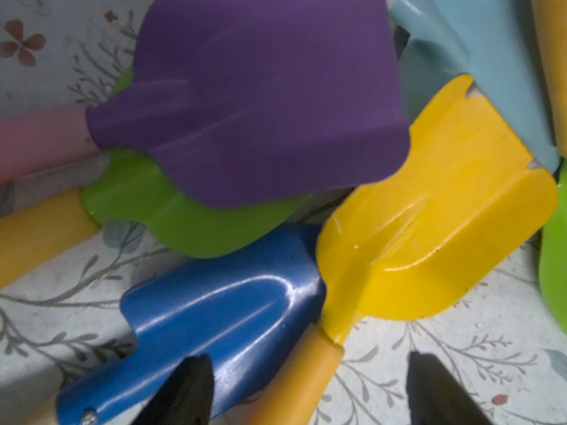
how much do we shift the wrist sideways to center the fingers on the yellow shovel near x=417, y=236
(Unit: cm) Right: 4.2 cm
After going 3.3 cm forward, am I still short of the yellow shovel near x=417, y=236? Yes
